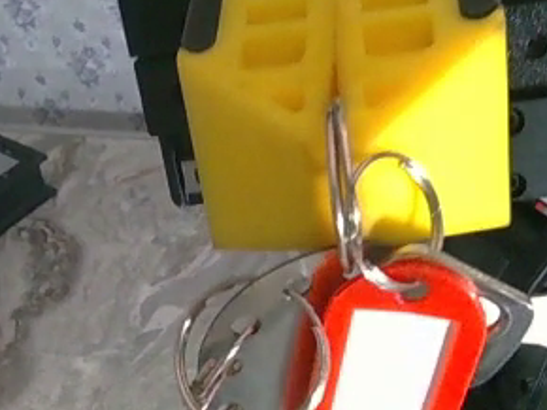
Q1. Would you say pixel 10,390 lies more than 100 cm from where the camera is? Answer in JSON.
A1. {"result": false}

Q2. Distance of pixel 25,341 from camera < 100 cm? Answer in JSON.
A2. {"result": true}

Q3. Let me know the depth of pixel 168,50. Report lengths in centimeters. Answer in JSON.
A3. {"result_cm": 17}

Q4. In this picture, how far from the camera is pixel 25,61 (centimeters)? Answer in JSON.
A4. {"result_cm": 81}

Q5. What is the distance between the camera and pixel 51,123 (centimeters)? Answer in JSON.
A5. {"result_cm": 85}

